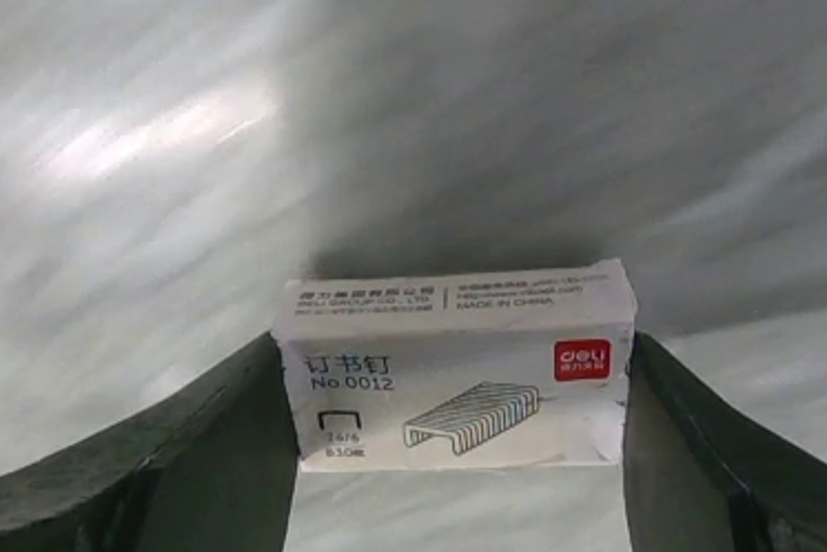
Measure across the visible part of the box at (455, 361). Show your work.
Actual size ≈ 3.2 cm
Edge pixels: (452, 278), (461, 467)
Size in pixels = √((461 - 452)² + (467 - 278)²) = 189 px
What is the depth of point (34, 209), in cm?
14.1
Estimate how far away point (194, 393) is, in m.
0.11
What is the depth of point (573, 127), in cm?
13.2
